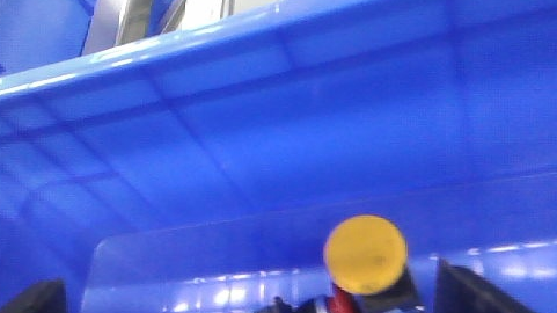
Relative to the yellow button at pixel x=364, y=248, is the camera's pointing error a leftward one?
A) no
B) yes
B) yes
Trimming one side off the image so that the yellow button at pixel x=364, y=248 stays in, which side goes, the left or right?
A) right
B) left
B) left
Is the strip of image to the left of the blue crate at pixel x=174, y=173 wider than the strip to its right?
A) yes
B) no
B) no
